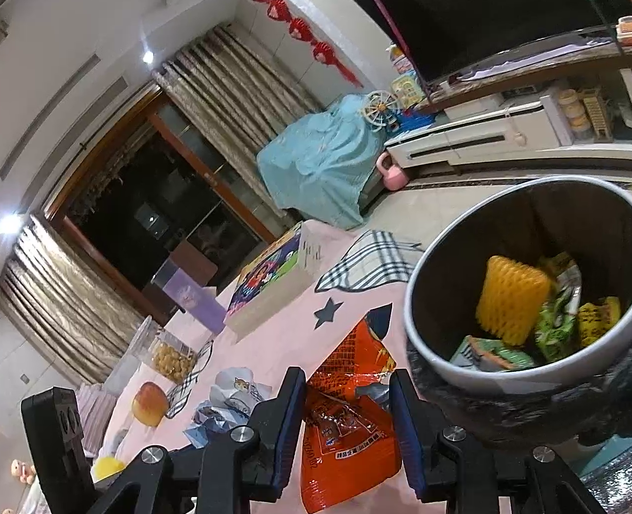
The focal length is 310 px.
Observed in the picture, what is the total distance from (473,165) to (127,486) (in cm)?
162.5

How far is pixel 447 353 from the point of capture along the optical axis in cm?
20.8

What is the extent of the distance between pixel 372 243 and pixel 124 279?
9.169 feet

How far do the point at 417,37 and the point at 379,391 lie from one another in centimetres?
155.9

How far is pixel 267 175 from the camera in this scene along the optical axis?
2.467 metres

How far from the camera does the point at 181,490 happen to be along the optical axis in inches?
2.28

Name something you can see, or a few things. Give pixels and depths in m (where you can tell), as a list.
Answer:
- orange wrapper (348,433): 0.106 m
- yellow foam net (513,304)
- crumpled wrapper (234,398): 0.171 m
- bin (443,369): 0.154 m
- round fruit (151,403): 0.505 m

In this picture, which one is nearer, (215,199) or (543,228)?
(543,228)

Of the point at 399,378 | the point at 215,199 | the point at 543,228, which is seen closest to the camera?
the point at 399,378

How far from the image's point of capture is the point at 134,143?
2.806 metres

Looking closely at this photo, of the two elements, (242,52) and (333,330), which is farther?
(242,52)

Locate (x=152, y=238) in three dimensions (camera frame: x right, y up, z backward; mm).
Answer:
(-1956, 275, -3318)

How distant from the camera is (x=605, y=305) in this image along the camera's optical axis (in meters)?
0.168

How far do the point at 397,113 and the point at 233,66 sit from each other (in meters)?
1.691

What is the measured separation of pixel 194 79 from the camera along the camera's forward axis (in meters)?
2.286

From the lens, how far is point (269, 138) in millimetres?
2612

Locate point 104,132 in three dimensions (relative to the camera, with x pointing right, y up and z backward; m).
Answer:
(-1.917, 1.183, -2.127)

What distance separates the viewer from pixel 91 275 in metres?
2.215
